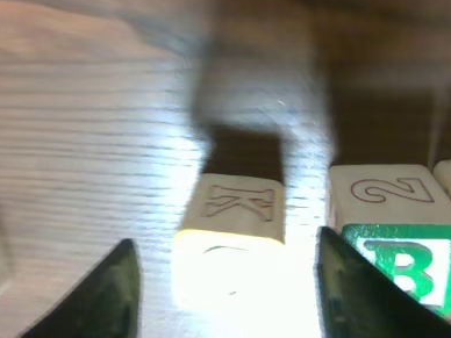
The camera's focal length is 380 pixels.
[request] Which edge should a side-to-side scan start from, left or right, if the green cube located at (419, 252) is meant to come ahead of the yellow-faced cube located at (227, 245)?
[reply] right
[request] If the yellow-faced cube located at (227, 245) and the green-faced cube located at (398, 217) swapped places, which way would the yellow-faced cube located at (227, 245) have to move across the image, left or right?
[reply] right
